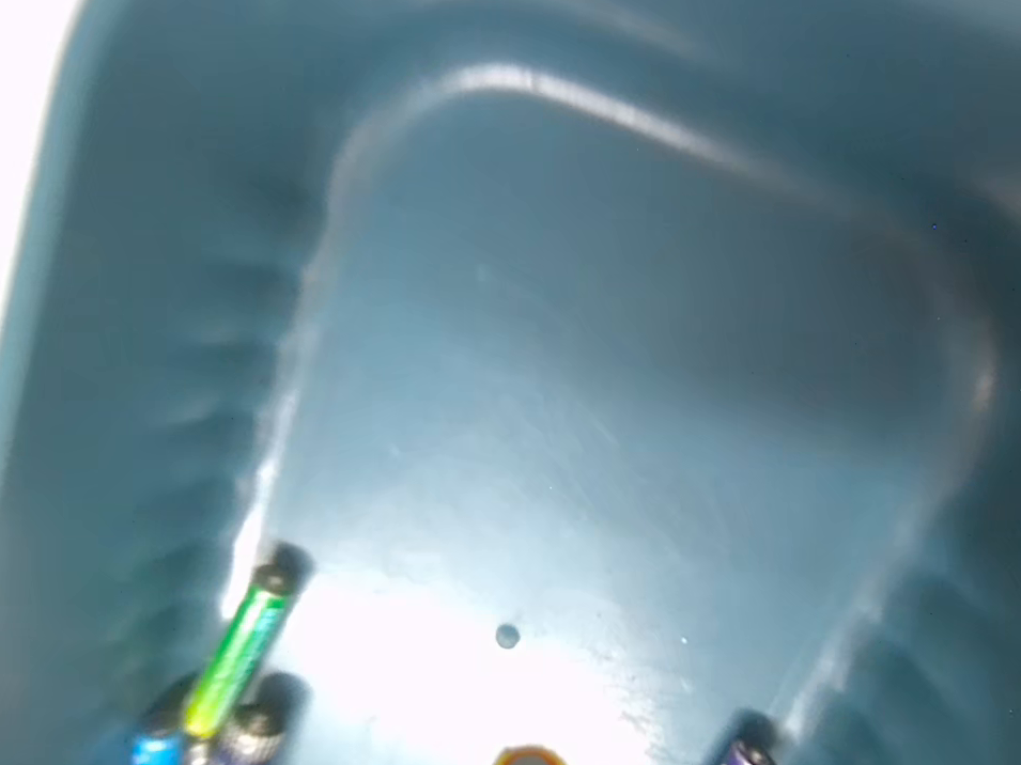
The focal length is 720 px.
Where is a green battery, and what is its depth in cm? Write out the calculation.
Position in the image: (263, 610)
Endpoints: (194, 737), (286, 566)
Apparent size = √((286 - 194)² + (737 - 566)²) = 194 px
True size ≈ 4.4 cm
Distance = focal length · true size / apparent size = 720 · 4.4 / 194 = 16.3 cm
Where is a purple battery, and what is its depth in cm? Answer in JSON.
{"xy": [248, 739], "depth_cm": 16.6}
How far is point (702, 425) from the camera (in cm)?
14.9
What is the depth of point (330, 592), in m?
0.169
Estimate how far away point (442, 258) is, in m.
0.150
